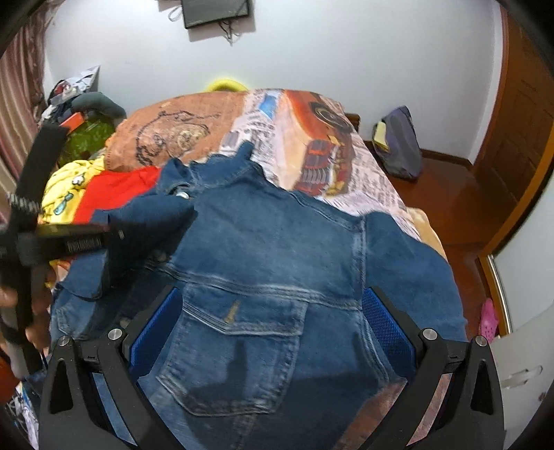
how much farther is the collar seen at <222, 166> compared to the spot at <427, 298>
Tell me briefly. 14.0 cm.
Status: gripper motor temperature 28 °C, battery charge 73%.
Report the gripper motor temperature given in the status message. The gripper motor temperature is 28 °C.
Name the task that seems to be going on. Folding or spreading out a denim garment
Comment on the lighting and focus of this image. The room is evenly and brightly lit, and most of the scene is in clear focus.
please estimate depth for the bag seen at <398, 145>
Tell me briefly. I'd estimate 112.3 cm.
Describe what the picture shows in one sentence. A blue denim garment is spread out on a bed with a printed cover in a bedroom, with a hand-held device at the left and two dark gripper fingers with blue pads at the bottom.
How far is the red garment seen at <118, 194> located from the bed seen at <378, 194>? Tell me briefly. It's about 55.5 cm.
